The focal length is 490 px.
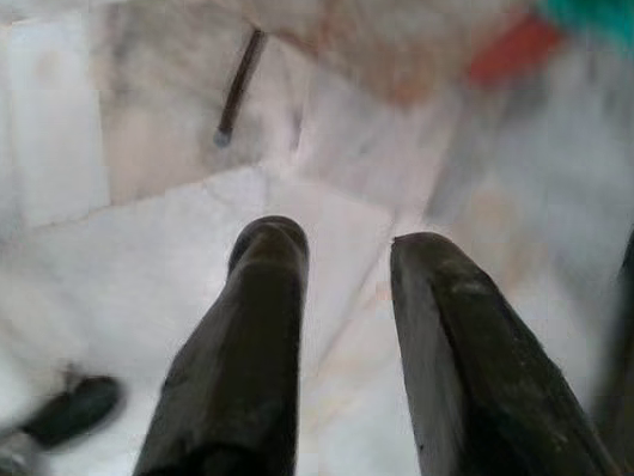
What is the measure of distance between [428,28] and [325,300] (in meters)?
0.430

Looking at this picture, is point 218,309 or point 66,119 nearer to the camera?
point 218,309

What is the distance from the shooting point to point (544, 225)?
884 millimetres

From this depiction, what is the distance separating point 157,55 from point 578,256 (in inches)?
32.04

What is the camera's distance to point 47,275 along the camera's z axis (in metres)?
0.647

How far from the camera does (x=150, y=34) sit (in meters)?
0.725

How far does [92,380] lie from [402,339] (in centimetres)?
64.9

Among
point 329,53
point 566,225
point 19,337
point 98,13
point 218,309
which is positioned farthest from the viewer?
point 566,225

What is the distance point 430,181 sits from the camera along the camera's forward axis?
0.825m

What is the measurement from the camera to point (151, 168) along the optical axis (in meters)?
0.699

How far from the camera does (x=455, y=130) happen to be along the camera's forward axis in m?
0.857

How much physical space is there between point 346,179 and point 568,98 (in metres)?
0.511

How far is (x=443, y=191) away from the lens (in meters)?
0.830

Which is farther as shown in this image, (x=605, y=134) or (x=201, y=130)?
(x=605, y=134)

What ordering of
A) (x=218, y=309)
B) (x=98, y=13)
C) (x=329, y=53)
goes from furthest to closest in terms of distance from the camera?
1. (x=98, y=13)
2. (x=329, y=53)
3. (x=218, y=309)

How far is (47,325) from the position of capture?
64.1 centimetres

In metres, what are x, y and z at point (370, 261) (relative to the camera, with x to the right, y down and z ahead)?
(0.083, 0.036, 0.769)

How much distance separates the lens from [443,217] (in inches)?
32.35

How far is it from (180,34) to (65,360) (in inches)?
19.81

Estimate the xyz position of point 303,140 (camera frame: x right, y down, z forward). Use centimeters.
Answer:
(-2.3, -15.7, 76.6)

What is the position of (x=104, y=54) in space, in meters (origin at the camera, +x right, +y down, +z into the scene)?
(-0.318, -0.275, 0.705)

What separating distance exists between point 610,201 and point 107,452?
0.958m
